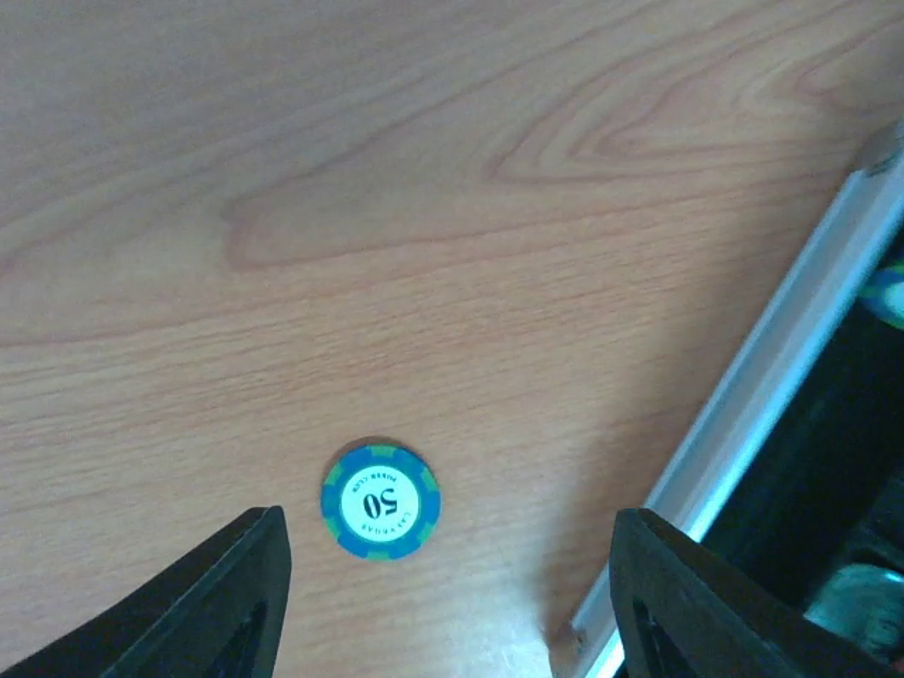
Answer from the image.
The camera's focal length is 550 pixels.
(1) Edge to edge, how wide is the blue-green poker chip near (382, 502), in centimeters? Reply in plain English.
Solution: The physical width of the blue-green poker chip near (382, 502) comes out to 4cm.
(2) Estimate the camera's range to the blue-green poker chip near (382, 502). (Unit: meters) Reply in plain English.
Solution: From the viewpoint of this photo, the blue-green poker chip near (382, 502) is 0.18m away.
